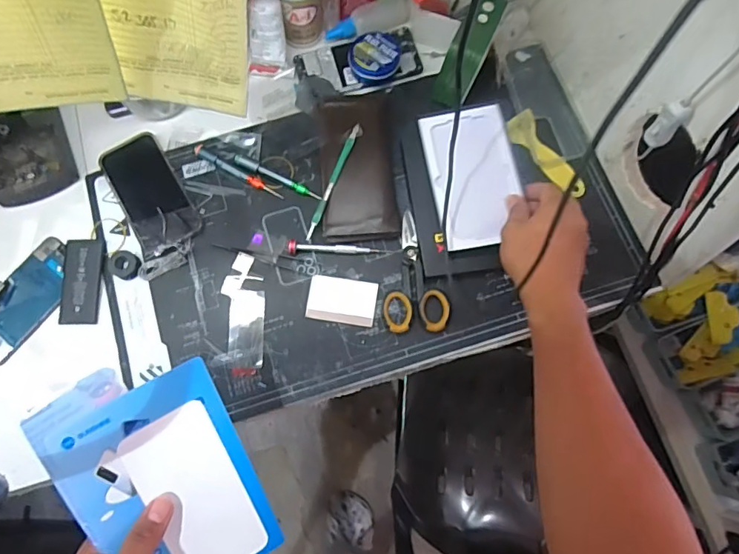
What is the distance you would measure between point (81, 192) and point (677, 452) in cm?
111.4

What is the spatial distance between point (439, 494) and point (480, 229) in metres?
0.532

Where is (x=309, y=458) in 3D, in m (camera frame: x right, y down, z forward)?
(-0.152, 0.456, 1.224)

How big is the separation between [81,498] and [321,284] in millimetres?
301

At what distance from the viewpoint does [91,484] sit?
0.339 m

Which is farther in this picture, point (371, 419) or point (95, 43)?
point (371, 419)

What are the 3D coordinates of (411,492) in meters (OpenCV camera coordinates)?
(0.070, 0.373, 0.854)

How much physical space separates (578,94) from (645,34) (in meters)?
0.126

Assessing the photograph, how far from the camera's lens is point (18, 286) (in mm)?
545

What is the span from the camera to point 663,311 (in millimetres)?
997

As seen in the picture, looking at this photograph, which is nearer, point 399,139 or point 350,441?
point 399,139

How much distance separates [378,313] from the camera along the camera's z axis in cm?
54.1

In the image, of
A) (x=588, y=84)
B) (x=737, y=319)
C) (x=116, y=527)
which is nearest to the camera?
(x=116, y=527)

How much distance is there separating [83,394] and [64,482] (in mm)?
60

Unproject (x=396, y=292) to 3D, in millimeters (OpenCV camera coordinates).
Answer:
(29, 17, 542)

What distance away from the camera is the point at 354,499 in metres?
1.178

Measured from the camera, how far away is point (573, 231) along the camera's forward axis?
1.544 ft

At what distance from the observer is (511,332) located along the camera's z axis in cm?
53.9

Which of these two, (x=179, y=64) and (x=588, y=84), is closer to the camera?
(x=179, y=64)

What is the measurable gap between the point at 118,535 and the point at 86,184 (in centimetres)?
41.6

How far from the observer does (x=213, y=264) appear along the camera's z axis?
554 millimetres

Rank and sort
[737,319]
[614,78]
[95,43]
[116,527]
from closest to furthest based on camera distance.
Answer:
[95,43] → [116,527] → [614,78] → [737,319]

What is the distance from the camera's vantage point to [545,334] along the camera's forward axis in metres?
0.431
